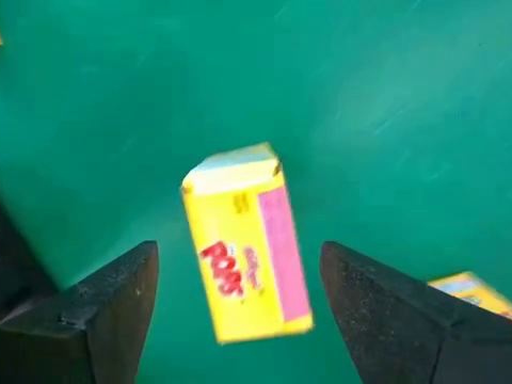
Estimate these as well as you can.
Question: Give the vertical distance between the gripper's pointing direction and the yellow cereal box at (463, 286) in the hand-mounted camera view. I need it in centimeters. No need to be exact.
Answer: down by 8 centimetres

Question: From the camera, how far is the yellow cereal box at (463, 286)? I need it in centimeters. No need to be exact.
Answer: 23 centimetres

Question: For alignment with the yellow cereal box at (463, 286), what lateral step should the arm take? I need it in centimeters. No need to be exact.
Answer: right by 16 centimetres

